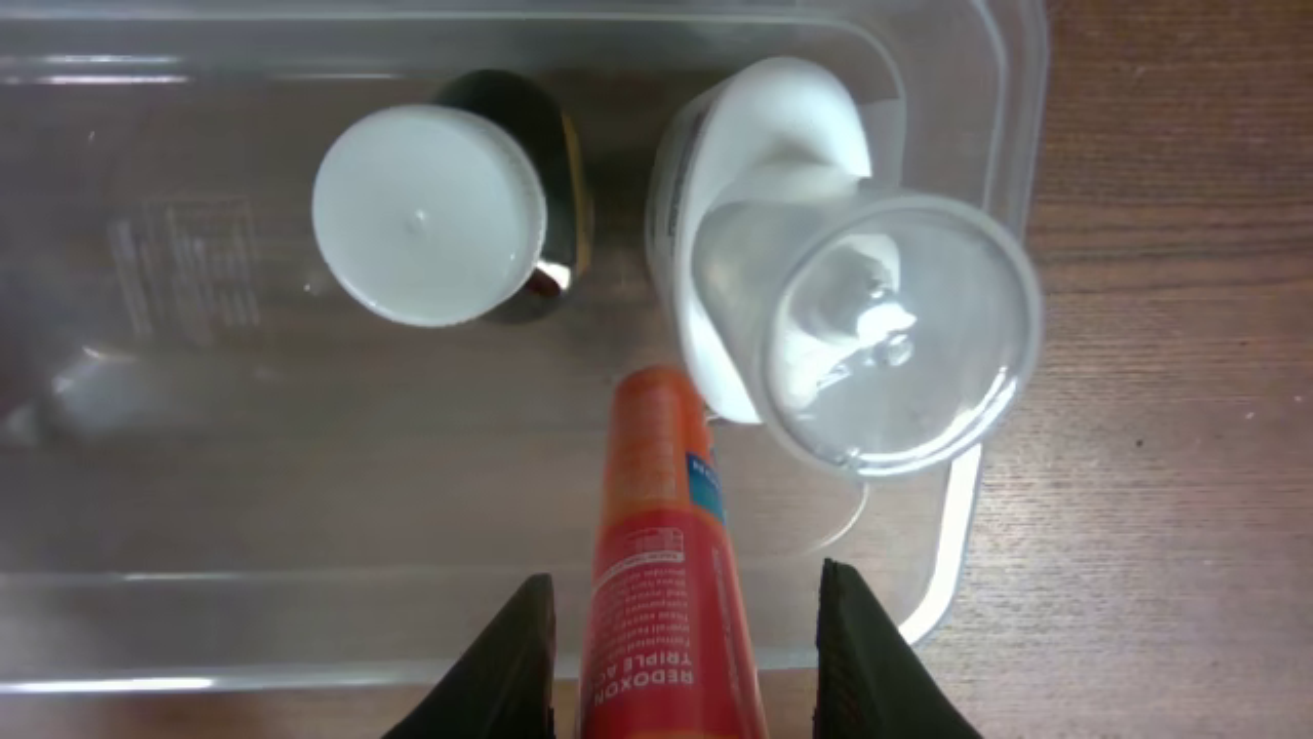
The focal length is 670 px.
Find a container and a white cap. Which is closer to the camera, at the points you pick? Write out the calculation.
Container: pixel (298, 471), depth ~ 22.7 cm
White cap: pixel (431, 204), depth ~ 8.9 cm
Compare the depths: 8.9 < 22.7
Closer to the camera: white cap
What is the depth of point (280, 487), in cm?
22.8
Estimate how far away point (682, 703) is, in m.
0.08
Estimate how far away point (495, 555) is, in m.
0.24
